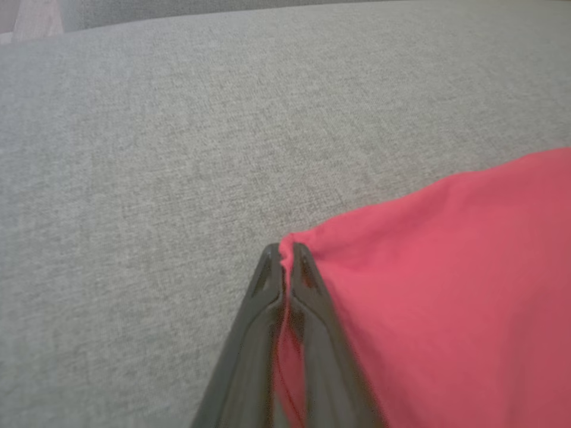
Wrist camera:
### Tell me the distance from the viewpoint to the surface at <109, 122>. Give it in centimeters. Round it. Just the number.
13

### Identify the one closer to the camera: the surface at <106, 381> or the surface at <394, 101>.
surface at <106, 381>

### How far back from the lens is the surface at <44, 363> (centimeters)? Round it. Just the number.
8

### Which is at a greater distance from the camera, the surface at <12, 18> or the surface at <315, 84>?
surface at <12, 18>

